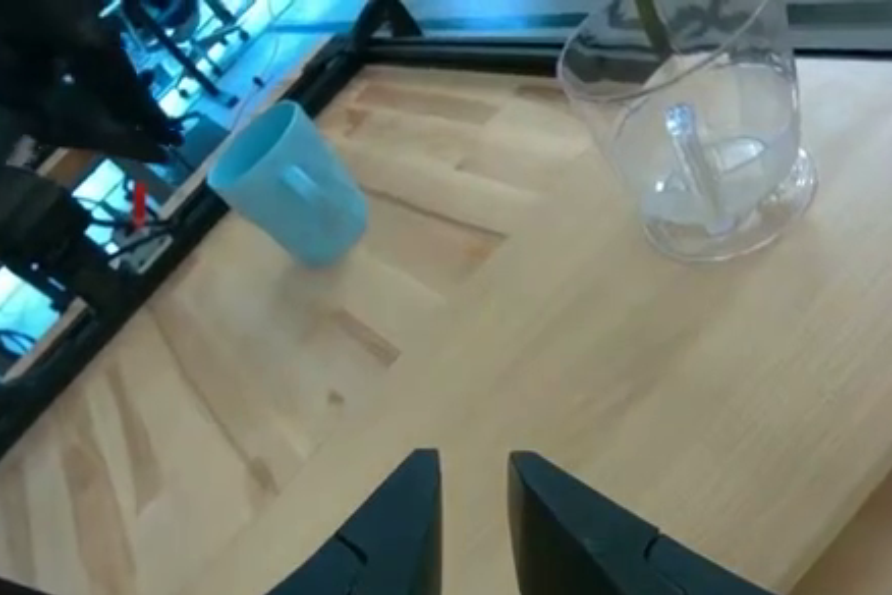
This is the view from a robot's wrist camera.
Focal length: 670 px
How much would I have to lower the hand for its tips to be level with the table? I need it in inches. 4.7 in.
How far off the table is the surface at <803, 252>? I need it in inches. 0.0 in.
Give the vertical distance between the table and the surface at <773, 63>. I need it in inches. 2.3 in.
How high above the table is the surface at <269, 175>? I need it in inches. 2.0 in.
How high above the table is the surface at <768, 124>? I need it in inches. 1.6 in.
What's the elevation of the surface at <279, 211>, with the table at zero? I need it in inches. 0.9 in.
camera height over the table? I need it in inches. 8.0 in.
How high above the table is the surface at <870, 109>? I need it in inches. 0.0 in.
